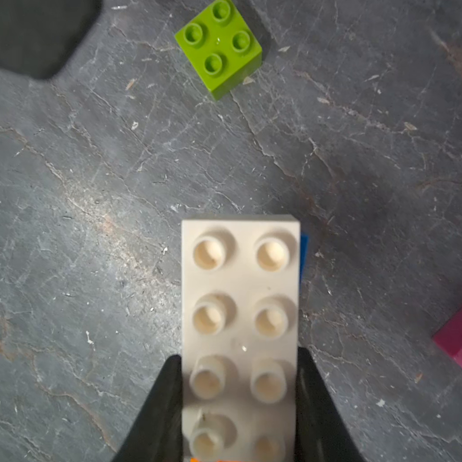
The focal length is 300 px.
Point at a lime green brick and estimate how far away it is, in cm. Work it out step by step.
Pixel: (221, 47)
Opposite edges: (192, 65), (248, 28)
Size in the image = √((248 − 192)² + (65 − 28)²) = 67 px
Actual size ≈ 3.1 cm
Distance from the camera = focal length × actual size ÷ size in the image = 300 × 3.1 ÷ 67 = 13.9 cm
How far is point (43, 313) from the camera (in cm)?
18.2
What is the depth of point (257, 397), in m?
0.079
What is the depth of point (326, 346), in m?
0.170
